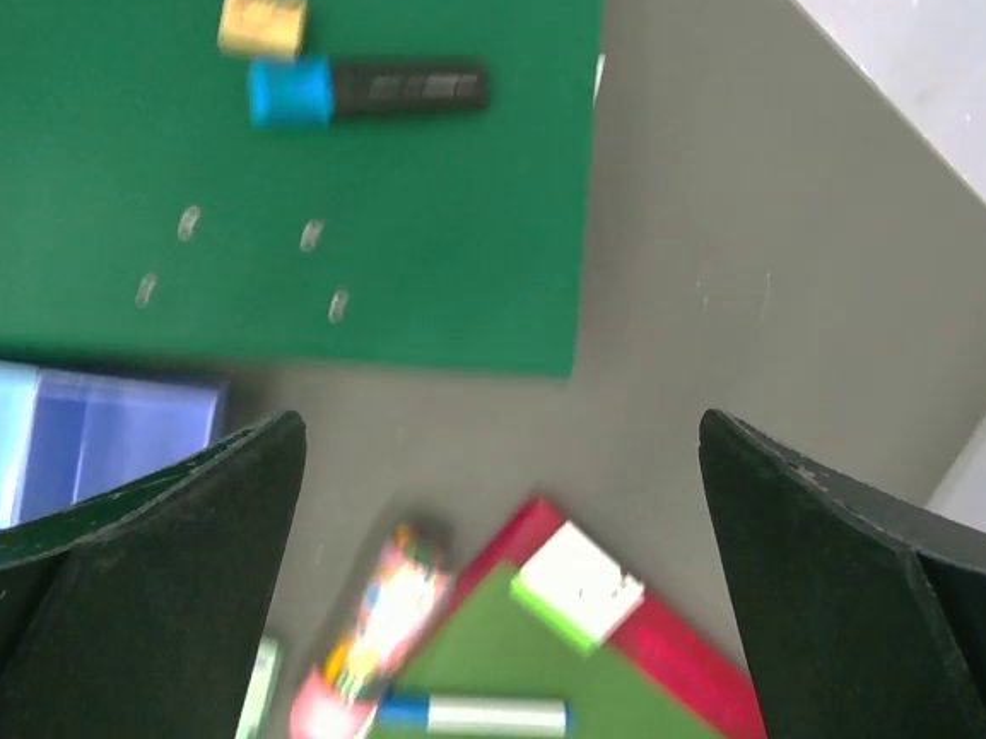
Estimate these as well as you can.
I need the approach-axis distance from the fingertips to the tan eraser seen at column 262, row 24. The gripper's remaining advance to be level with the tan eraser seen at column 262, row 24 is 21 centimeters.
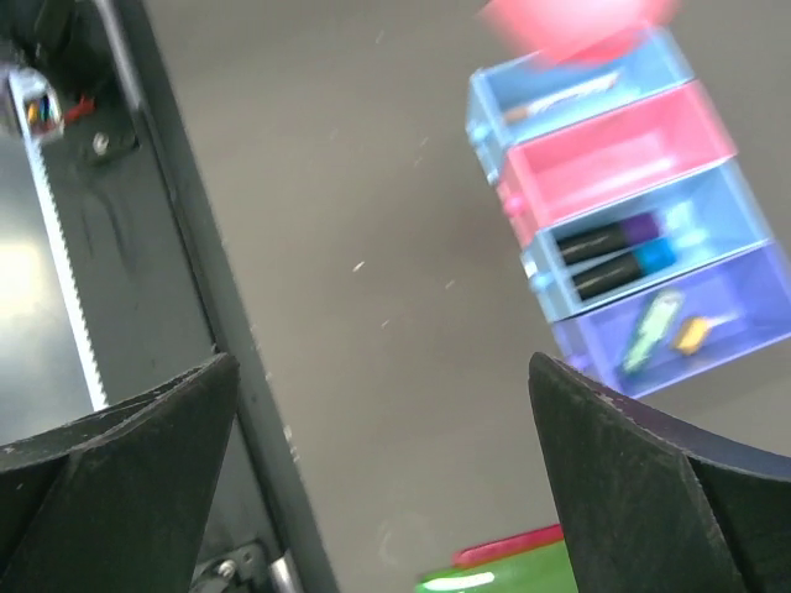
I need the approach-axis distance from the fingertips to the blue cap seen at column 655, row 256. The gripper's remaining advance to be level with the blue cap seen at column 655, row 256 is 23 centimeters.
